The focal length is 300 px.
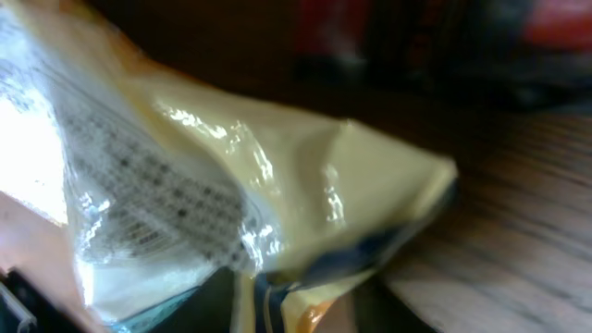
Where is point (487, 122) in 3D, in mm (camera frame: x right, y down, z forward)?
(42, -9, 64)

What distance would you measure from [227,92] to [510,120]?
7.7 centimetres

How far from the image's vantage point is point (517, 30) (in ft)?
0.180

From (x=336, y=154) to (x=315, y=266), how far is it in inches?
1.23

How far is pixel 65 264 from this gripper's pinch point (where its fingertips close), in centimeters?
27.0

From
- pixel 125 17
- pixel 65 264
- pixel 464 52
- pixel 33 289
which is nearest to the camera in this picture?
pixel 464 52

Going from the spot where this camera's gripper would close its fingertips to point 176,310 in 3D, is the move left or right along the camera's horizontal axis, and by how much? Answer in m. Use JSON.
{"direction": "left", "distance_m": 0.024}

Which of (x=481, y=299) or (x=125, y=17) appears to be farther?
(x=125, y=17)

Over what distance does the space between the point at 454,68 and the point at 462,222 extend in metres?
0.037

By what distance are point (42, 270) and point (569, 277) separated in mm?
431

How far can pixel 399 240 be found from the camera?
82 millimetres

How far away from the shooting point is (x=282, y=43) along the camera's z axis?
3.18 inches

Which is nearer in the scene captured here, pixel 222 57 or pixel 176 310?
pixel 176 310

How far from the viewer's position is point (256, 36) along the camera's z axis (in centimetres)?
8.4

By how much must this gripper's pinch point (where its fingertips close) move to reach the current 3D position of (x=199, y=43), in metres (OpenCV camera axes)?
(-0.030, -0.074, 0.000)

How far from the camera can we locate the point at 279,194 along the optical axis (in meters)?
0.076

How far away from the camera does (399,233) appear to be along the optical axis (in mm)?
79

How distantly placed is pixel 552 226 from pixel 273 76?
0.251 feet

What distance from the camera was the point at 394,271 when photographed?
91 millimetres

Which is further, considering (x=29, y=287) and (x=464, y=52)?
(x=29, y=287)

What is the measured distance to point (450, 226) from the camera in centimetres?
7.6

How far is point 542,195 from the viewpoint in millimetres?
64

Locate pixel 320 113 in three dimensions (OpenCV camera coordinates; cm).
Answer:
(0.8, -1.4, 8.3)

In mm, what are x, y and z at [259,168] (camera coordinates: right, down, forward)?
(-9, 1, 77)

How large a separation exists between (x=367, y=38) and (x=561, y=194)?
0.053 m

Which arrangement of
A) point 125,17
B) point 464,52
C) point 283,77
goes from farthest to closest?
point 125,17
point 283,77
point 464,52

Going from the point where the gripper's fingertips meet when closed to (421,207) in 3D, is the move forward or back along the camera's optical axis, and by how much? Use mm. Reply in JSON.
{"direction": "back", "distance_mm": 21}
